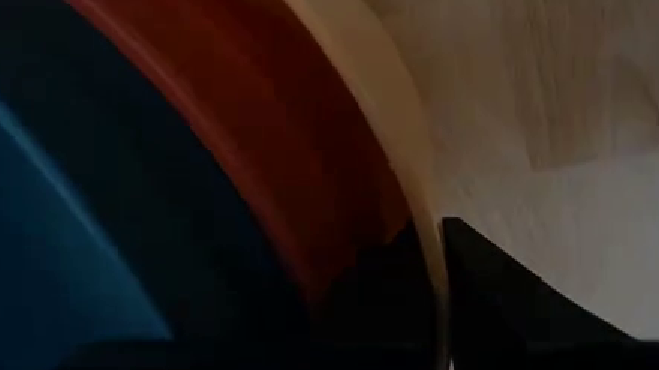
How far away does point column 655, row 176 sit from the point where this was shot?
13.0 centimetres
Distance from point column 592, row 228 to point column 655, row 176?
2.4 centimetres
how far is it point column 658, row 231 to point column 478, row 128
6.2 centimetres
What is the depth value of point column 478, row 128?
14.7 centimetres
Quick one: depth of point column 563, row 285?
15.4 centimetres
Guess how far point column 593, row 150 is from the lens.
13.5 centimetres
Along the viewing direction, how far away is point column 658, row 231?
13.6 centimetres
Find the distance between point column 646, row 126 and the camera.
12.7 centimetres
